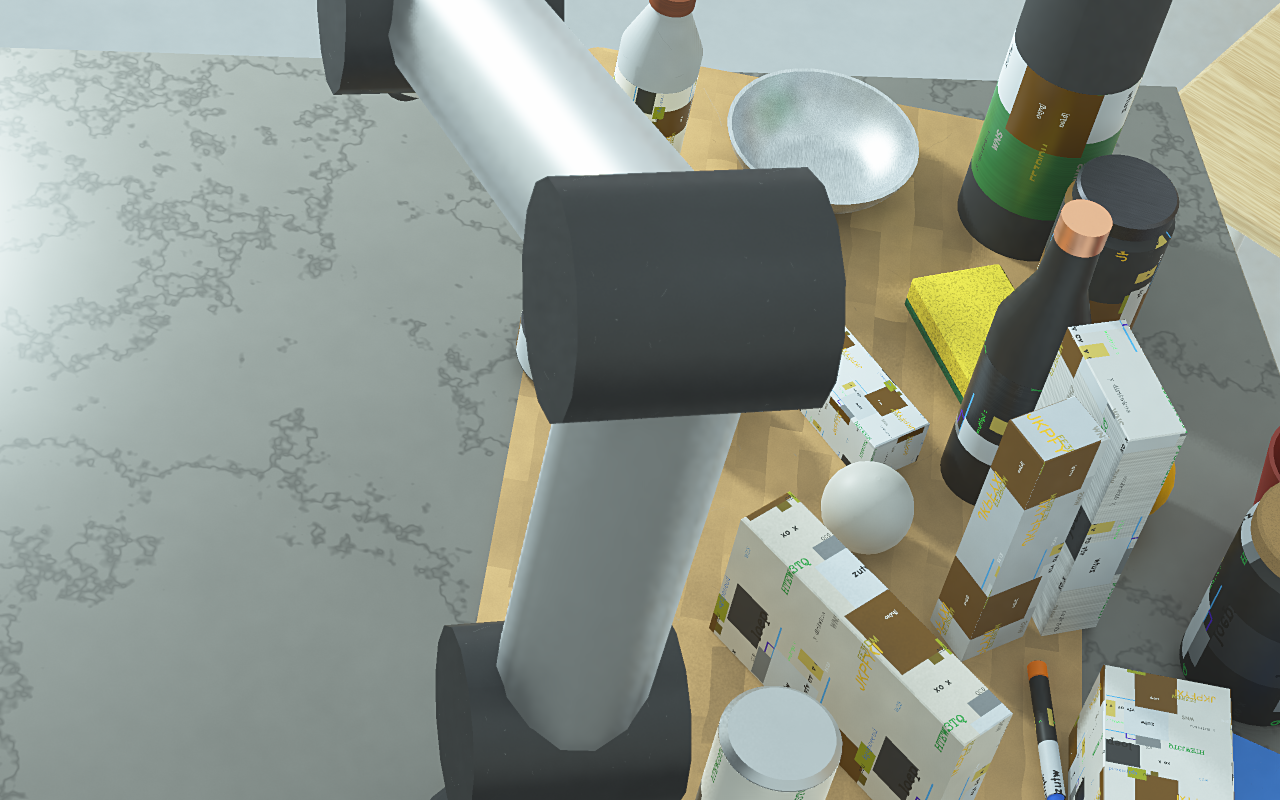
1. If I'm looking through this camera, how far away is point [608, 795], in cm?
The camera is 132cm from point [608, 795].
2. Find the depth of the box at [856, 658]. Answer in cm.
151cm.
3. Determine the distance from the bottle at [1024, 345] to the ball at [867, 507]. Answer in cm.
Approximately 13cm.
